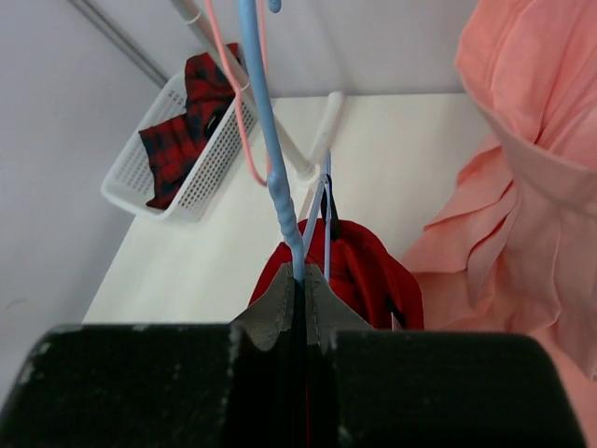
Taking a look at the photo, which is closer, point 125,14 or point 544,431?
point 544,431

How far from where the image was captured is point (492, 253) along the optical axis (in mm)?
355

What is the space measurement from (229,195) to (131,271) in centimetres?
27.8

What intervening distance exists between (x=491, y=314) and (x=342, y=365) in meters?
0.455

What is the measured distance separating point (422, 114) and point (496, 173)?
25.2cm

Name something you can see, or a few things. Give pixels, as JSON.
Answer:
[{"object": "skirt", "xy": [359, 266]}, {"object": "blue wire", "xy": [274, 158]}]

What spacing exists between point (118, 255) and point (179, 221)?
0.585ft

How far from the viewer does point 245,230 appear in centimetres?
69.8

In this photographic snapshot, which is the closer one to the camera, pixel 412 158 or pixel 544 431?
pixel 544 431

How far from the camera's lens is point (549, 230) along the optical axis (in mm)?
228

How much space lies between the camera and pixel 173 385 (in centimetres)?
3.2

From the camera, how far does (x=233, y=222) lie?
719 mm

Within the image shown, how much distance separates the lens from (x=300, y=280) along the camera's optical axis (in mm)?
120

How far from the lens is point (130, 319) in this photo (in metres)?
0.732

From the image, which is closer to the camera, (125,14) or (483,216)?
(483,216)

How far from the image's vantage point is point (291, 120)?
773mm

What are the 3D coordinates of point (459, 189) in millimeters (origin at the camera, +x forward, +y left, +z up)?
(508, -219, 52)

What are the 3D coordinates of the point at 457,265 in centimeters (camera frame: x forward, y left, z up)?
(46.8, -19.9, -5.0)
